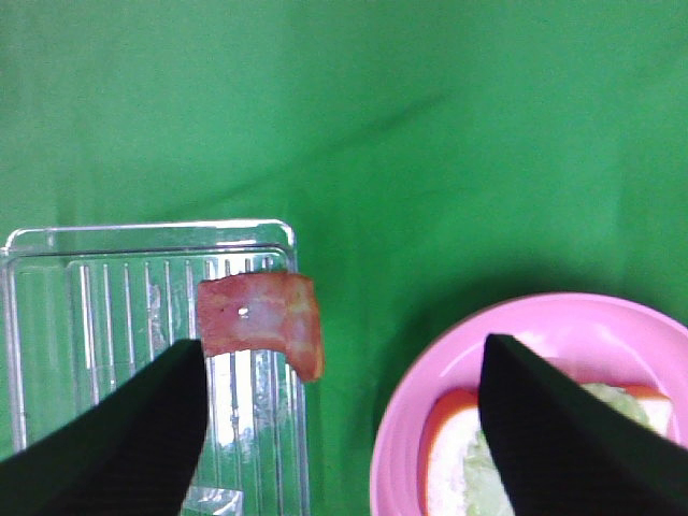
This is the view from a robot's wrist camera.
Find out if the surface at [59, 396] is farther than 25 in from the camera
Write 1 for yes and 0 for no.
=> 0
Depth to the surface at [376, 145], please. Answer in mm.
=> 298 mm
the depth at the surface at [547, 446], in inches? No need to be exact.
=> 3 in
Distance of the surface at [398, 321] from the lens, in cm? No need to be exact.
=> 30 cm
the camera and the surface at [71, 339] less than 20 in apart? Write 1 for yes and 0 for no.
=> 1
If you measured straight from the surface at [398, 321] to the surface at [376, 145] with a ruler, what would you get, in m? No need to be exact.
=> 0.10 m
